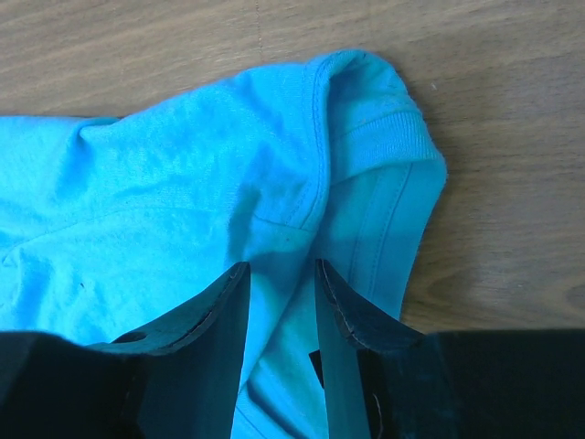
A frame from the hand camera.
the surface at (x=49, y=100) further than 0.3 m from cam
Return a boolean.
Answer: False
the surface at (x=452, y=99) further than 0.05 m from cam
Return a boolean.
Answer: True
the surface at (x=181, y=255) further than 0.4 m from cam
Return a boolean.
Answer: False
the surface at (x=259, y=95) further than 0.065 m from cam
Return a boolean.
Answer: True
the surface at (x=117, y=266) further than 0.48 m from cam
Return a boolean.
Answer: False
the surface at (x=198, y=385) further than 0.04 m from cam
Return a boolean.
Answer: True
